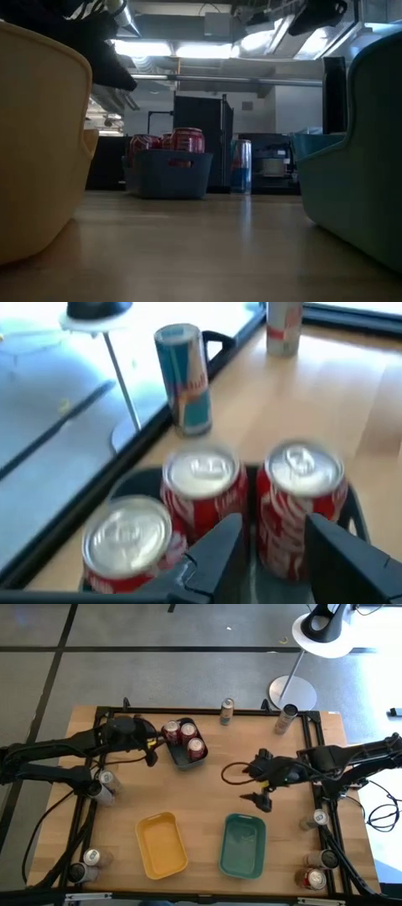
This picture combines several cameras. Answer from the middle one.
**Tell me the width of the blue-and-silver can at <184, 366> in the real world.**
51 mm

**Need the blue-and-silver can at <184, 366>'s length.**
134 mm

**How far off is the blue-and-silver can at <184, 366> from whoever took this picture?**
363 mm

